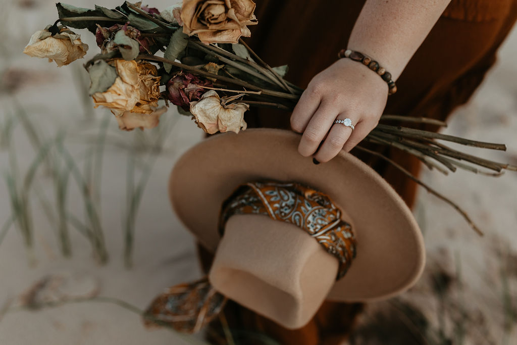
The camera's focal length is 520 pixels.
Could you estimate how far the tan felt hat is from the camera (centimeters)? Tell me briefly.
Somewhere near 65.1 centimeters.
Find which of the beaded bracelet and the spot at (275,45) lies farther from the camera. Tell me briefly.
Looks like the spot at (275,45).
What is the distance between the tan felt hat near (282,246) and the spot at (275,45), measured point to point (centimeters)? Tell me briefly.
Straight line: 30.3 centimeters.
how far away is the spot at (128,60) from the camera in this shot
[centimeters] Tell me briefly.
It's 52.5 centimeters away.
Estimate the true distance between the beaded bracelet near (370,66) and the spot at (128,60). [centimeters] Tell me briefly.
Just about 27.4 centimeters.
